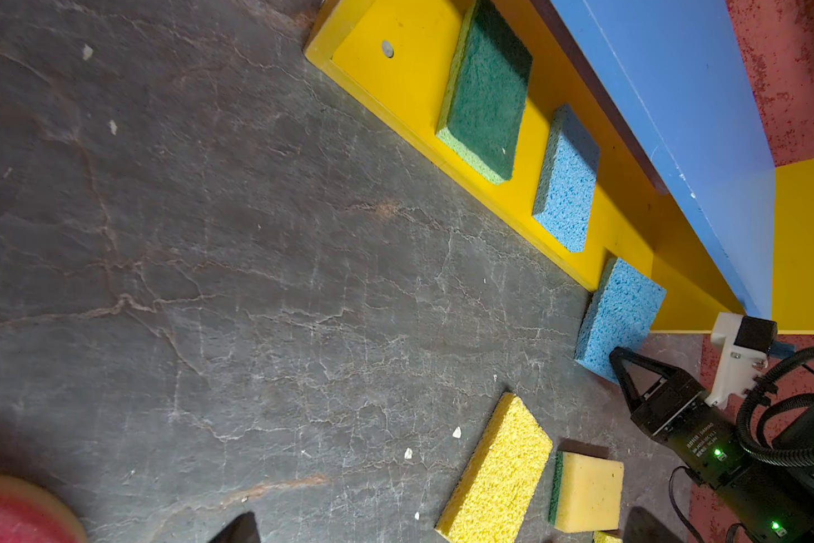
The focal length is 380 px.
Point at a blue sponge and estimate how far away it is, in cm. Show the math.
Location: (570, 164)
Endpoints: (557, 240), (577, 118)
Apparent size = sqrt((577 - 557)^2 + (240 - 118)^2) = 124 px
Physical size ≈ 12.3 cm
Distance = focal length * physical size / apparent size = 380 * 12.3 / 124 = 37.7 cm
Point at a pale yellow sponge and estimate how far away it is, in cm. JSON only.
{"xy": [481, 519], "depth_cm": 29.3}
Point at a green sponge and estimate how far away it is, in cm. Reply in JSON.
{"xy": [481, 116], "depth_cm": 28.1}
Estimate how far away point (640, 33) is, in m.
0.20
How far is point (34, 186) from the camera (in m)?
0.15
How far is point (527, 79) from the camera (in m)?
0.32
